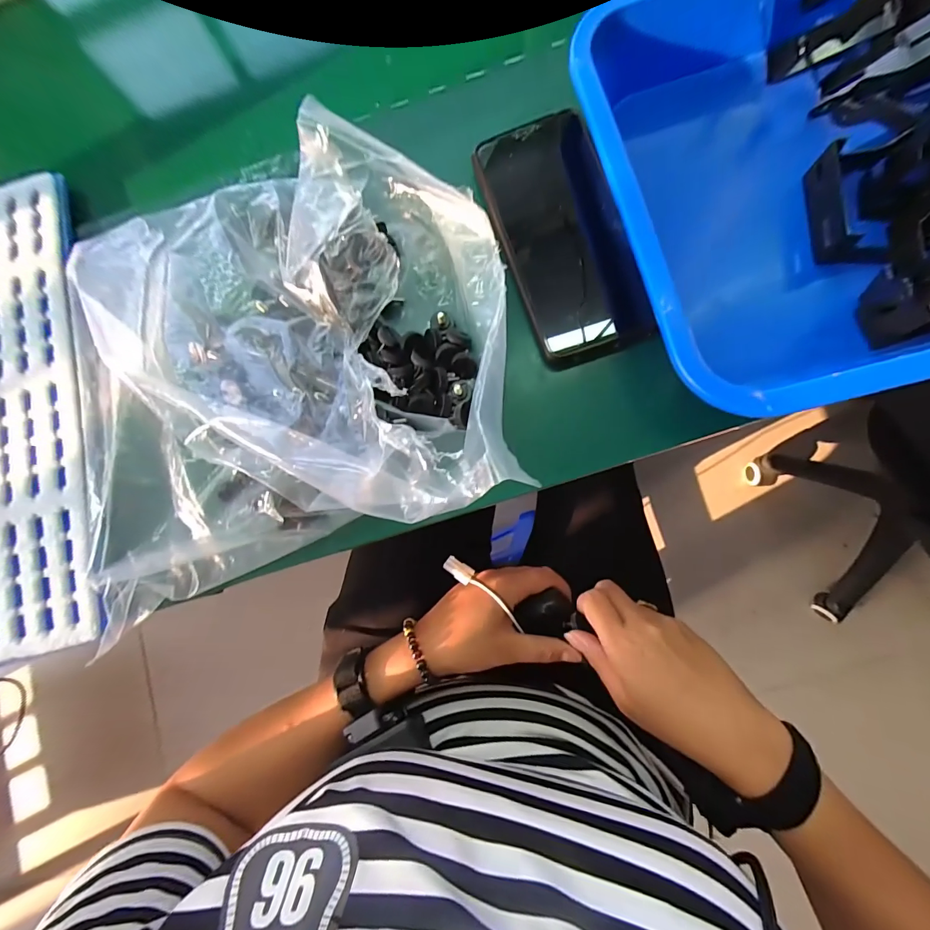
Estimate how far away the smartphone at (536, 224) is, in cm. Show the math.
Edges: (521, 125), (569, 365)
Physical size parallel to the image plane ≈ 15.9 cm
Size in pixels = √((569 − 521)² + (365 − 125)²) = 245 px
Focal length ≈ 410 px
Depth = focal length × physical size ÷ size in pixels = 410 × 15.9 ÷ 245 = 26.6 cm
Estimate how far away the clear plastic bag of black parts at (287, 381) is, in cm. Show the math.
Edges: (315, 100), (99, 650)
Physical size parallel to the image plane ≈ 34.4 cm
Size in pixels = √((315 − 99)² + (650 − 100)²) = 591 px
Depth = focal length × physical size ÷ size in pixels = 410 × 34.4 ÷ 591 = 23.9 cm
